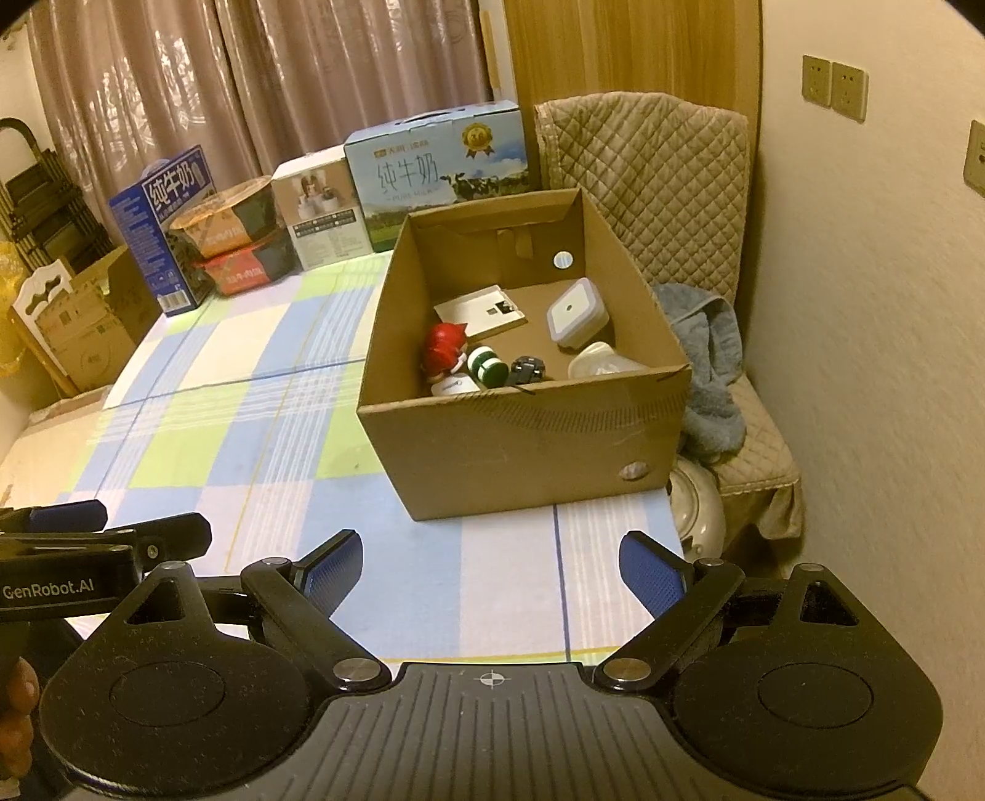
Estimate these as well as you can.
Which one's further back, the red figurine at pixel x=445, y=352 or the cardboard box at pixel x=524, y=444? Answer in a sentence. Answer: Depth comparison of the red figurine at pixel x=445, y=352 and the cardboard box at pixel x=524, y=444: the farther is the red figurine.
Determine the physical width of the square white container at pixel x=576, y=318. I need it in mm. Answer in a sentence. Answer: The breadth of the square white container at pixel x=576, y=318 is about 69 millimeters.
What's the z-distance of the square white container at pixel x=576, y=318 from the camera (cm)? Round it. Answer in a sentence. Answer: Seen from the camera, the square white container at pixel x=576, y=318 lies at a depth of 45 centimeters.
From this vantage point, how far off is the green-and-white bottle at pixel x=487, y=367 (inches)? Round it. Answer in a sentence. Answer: Relative to the camera, the green-and-white bottle at pixel x=487, y=367 sits at a depth of 17 inches.
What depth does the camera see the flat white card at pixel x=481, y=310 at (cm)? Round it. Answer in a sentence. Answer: Measured from the camera, the flat white card at pixel x=481, y=310 is 55 centimeters away.
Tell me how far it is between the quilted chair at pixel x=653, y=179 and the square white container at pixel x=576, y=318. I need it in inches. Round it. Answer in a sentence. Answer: The straight-line distance between the quilted chair at pixel x=653, y=179 and the square white container at pixel x=576, y=318 is 19 inches.
